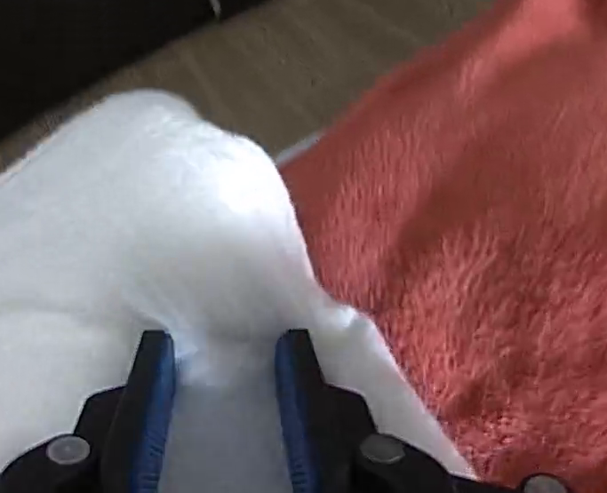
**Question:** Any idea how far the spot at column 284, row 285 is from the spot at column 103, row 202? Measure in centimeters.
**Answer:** 5.1 cm

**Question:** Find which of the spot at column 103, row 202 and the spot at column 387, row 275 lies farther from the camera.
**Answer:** the spot at column 387, row 275

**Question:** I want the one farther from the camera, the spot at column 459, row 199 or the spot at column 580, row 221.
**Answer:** the spot at column 459, row 199

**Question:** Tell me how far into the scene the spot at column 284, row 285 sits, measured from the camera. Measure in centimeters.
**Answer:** 12.0 cm

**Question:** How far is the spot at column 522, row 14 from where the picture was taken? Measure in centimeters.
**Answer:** 18.1 cm

